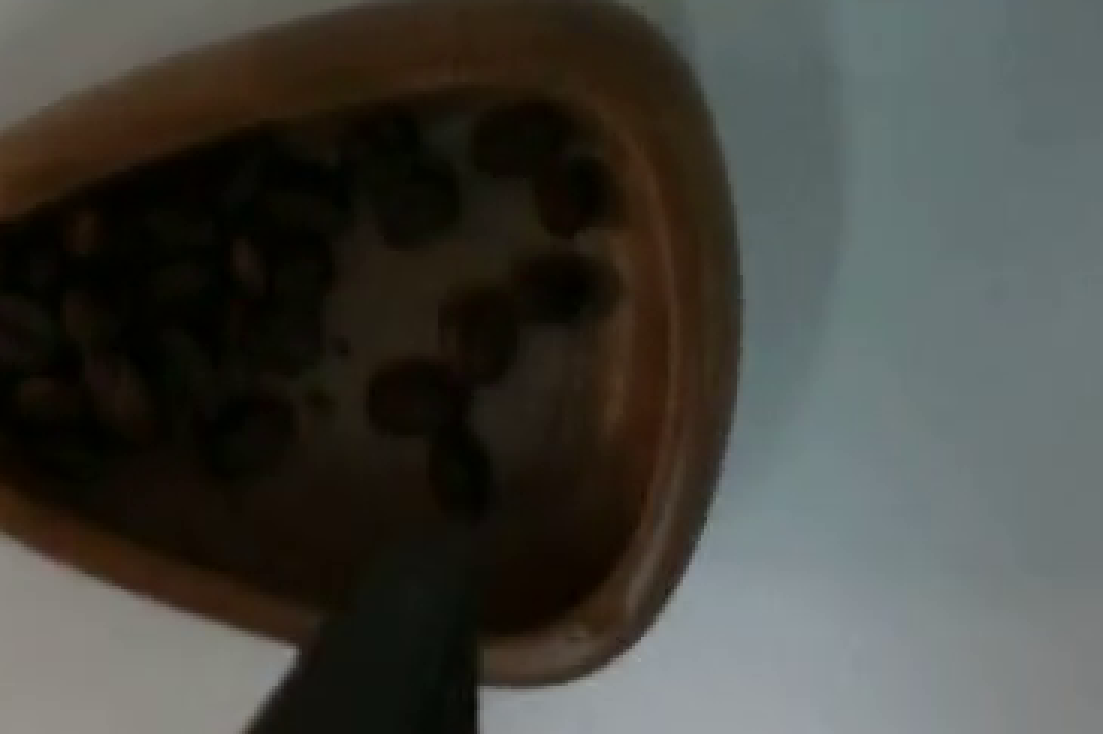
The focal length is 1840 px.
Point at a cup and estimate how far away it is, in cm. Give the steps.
Position in the image: (318, 318)
Edge pixels: (239, 625), (361, 6)
Size in the image = √((361 - 239)² + (625 - 6)²) = 631 px
Actual size ≈ 6.8 cm
Distance = focal length × actual size / size in the image = 1840 × 6.8 / 631 = 19.8 cm
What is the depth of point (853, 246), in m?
0.217
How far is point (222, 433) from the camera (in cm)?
21.2
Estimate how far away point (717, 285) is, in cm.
19.4
